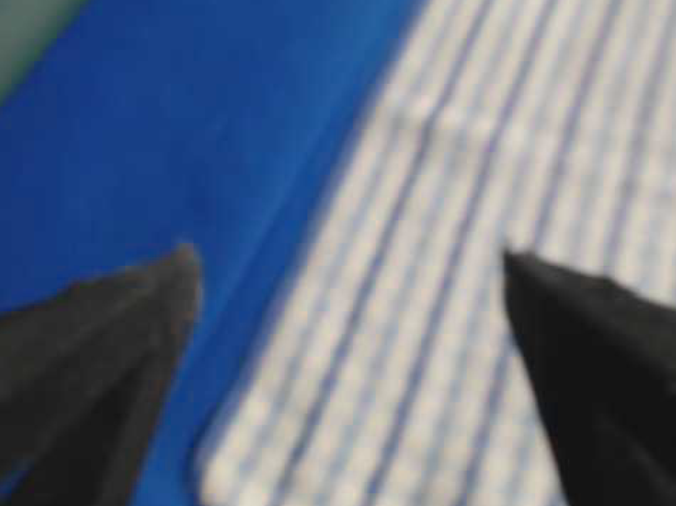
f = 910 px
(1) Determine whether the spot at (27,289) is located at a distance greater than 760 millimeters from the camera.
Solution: No
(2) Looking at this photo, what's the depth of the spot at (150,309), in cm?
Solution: 14.0 centimeters
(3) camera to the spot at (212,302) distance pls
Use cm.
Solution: 31.3 centimeters
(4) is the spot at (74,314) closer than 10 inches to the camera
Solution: Yes
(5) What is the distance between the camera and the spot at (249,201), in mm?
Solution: 341 millimeters
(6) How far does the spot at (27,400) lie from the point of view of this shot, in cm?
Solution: 10.0 centimeters
